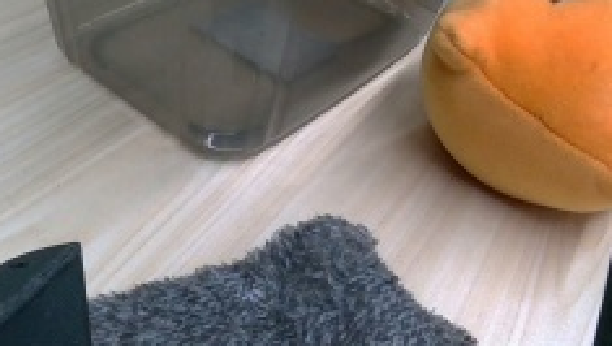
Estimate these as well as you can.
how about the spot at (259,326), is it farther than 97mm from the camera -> Yes.
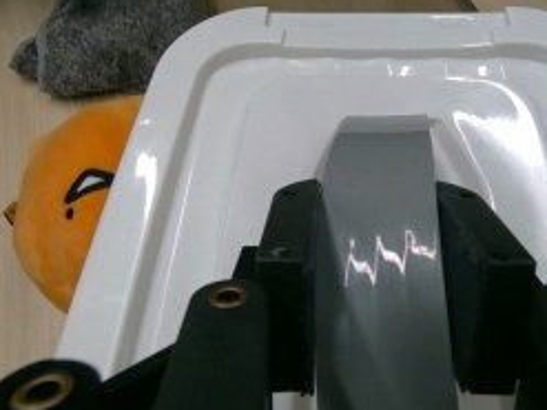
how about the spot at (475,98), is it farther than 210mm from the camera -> No.
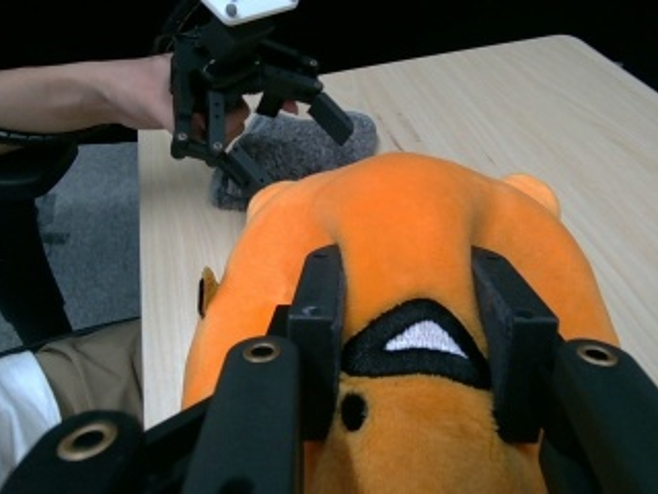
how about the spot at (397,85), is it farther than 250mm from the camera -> Yes.
